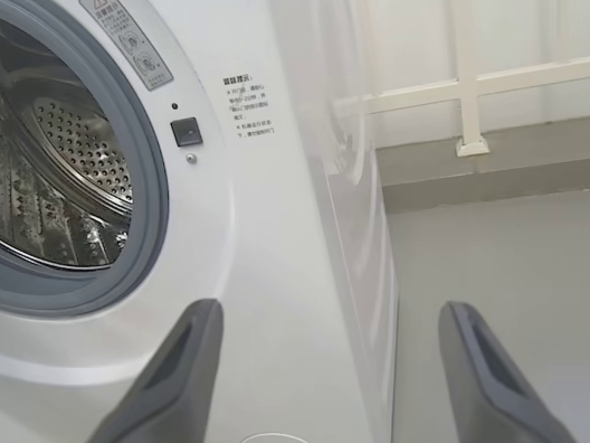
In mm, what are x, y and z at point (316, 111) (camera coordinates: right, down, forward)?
(17, -90, 465)

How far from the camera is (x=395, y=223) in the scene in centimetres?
124.2

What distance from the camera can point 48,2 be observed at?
0.431 meters

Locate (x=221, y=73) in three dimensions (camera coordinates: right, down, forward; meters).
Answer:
(-0.053, -0.105, 0.408)

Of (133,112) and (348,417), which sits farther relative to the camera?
(348,417)

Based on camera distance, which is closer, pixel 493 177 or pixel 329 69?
pixel 329 69

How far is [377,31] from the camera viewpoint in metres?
1.318

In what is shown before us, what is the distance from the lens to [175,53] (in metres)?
0.425

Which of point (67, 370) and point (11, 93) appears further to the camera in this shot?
point (11, 93)

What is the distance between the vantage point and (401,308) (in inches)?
37.29

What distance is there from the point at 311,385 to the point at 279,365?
3.7cm

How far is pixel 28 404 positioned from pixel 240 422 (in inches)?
9.94

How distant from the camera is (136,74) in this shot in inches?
17.37

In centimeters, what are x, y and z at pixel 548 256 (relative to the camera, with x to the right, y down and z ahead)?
(45.3, 6.3, 97.2)

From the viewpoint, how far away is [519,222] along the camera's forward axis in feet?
3.641

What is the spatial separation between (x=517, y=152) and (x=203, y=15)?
40.62 inches

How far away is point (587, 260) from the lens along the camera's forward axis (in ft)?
3.070

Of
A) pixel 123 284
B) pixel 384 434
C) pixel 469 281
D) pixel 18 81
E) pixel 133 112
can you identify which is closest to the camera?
pixel 133 112

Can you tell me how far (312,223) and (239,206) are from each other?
0.061 meters

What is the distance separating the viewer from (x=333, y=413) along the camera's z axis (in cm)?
54.2

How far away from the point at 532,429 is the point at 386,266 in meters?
0.756

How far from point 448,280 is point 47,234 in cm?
66.3

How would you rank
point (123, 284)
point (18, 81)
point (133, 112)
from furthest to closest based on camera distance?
point (18, 81)
point (123, 284)
point (133, 112)
